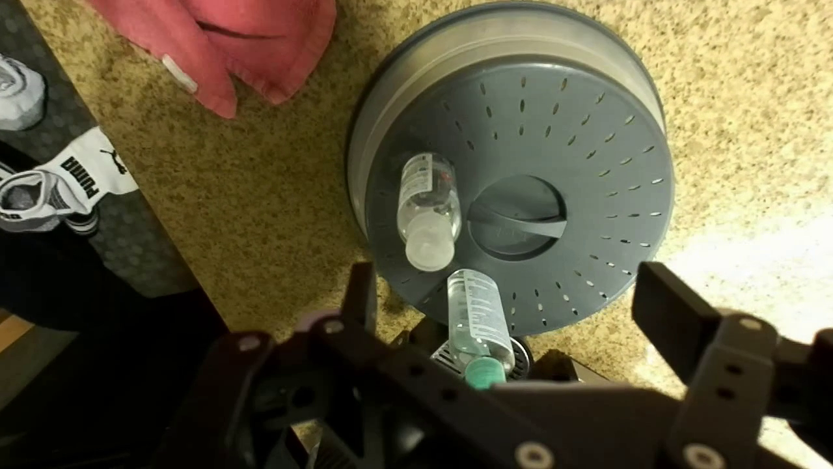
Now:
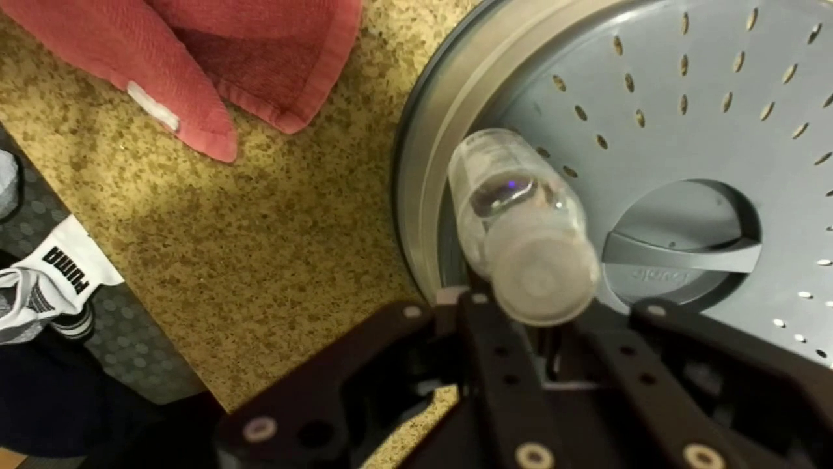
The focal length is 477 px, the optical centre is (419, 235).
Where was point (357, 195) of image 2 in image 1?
[320, 152]
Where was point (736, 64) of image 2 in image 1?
[553, 109]
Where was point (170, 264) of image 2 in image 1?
[178, 185]
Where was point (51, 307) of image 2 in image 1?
[67, 206]
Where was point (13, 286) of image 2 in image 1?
[36, 185]
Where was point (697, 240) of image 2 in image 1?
[531, 213]
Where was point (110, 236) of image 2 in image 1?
[135, 159]
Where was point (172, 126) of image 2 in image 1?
[191, 89]
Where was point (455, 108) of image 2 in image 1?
[388, 106]
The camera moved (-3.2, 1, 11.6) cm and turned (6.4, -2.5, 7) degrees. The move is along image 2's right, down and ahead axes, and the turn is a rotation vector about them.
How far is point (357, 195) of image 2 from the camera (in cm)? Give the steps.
In image 1: (320, 152)
Lens distortion: small
Corrected for the turn = (320, 152) rotated by (-6.4, 2.5, -7) degrees = (337, 218)
Parallax in y = 218 − 195 = 23 px
Pixels from centre = 218 − 235 = -17 px
Depth = (focal length × move down − pixels from centre × move ahead) ÷ parallax = (477 × 1 − (-17) × 11.6) ÷ 23 = (477 − (-197.2)) ÷ 23 = 674.2 ÷ 23 = 29.3 cm
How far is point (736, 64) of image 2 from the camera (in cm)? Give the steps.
In image 1: (553, 109)
Lens distortion: small
Corrected for the turn = (553, 109) rotated by (-6.4, 2.5, -7) degrees = (559, 147)
Parallax in x = 559 − 736 = -177 px
Pixels from centre = 559 − 419 = 140 px
Depth = (focal length × move right − pixels from centre × move ahead) ÷ parallax = (477 × (-3.2) − 140 × 11.6) ÷ (-177) = (-1526.4 − 1624) ÷ (-177) = -3150.4 ÷ (-177) = 17.8 cm
